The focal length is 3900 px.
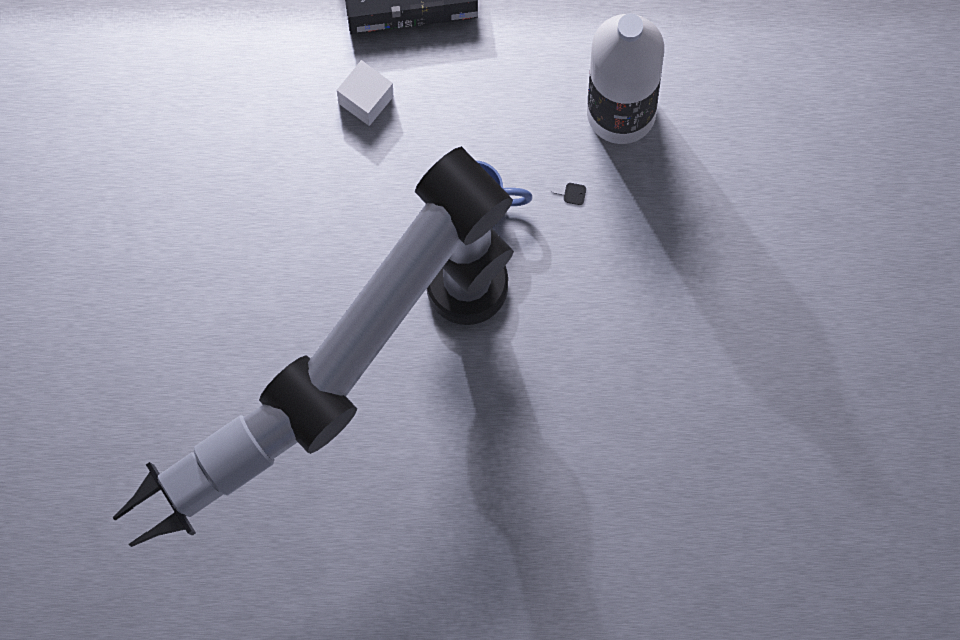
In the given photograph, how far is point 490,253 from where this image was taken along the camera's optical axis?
4658mm

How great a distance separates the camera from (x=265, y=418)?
4.489 metres

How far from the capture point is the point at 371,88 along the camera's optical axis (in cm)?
487.7

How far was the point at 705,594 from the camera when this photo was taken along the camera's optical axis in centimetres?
475.0

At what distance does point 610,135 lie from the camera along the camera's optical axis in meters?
4.886

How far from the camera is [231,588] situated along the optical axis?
4.753 metres

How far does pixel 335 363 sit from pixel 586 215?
0.535 meters

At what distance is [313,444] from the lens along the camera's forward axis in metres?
4.487

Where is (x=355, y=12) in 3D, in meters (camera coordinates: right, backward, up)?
(-0.156, -4.894, 0.386)

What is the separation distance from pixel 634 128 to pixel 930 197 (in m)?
0.384

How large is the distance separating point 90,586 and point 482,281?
608 millimetres

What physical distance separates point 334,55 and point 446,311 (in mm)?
377

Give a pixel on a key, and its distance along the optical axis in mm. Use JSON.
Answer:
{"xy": [572, 193], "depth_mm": 4889}

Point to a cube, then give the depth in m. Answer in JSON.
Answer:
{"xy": [365, 93], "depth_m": 4.875}

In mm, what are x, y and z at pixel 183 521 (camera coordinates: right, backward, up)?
(-343, -4508, -233)

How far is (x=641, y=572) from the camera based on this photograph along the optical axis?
4758 mm
